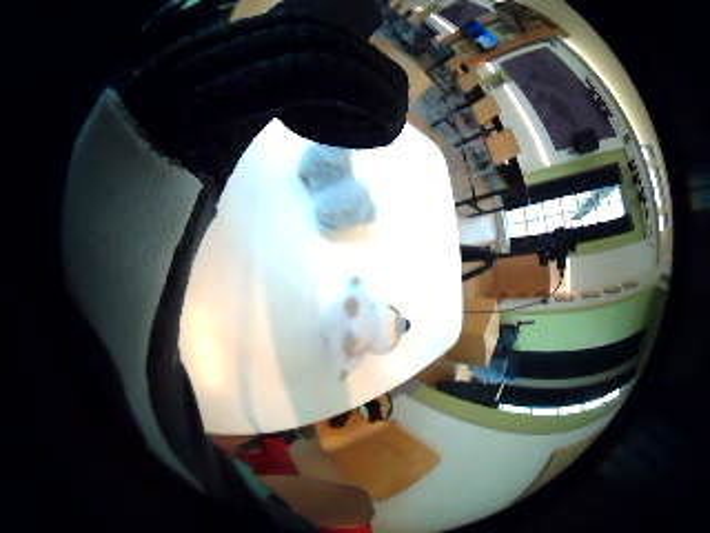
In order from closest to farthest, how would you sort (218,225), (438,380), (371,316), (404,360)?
(218,225) < (371,316) < (404,360) < (438,380)

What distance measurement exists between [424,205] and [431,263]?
157 mm

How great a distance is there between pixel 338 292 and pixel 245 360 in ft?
0.585

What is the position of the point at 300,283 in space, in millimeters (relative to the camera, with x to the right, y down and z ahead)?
(-88, 40, 237)

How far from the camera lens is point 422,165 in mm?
449

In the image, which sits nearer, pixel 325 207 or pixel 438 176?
pixel 325 207

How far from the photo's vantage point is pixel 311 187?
24.1cm

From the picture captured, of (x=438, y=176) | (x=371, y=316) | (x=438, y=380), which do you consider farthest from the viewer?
(x=438, y=380)

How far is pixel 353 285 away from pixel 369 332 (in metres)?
0.084

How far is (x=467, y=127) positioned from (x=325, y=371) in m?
3.917

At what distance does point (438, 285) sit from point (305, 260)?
0.358 m

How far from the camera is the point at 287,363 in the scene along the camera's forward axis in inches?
8.40

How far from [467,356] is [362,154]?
207.1cm

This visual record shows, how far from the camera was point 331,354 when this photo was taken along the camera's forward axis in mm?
251

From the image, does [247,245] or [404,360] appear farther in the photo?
[404,360]

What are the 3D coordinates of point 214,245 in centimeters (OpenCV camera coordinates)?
(-18.8, -1.4, 17.1)

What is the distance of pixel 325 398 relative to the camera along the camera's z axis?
0.770 ft

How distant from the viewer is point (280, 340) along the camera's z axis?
0.700ft

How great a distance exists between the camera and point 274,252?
8.64 inches

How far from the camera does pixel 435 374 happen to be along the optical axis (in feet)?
4.686

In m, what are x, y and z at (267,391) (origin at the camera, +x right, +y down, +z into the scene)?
(-0.143, 0.209, 0.189)

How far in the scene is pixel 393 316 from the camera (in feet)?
0.846

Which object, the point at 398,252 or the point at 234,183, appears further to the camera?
the point at 398,252
